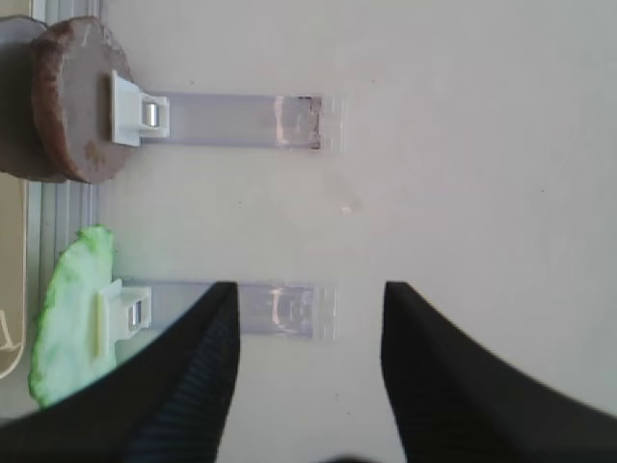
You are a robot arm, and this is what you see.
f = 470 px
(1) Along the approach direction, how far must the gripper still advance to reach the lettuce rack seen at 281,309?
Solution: About 6.7 inches along the axis.
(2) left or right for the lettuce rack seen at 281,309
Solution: Left.
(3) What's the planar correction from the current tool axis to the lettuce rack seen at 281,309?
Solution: Move 0.8 inches to the left and 4.3 inches down.
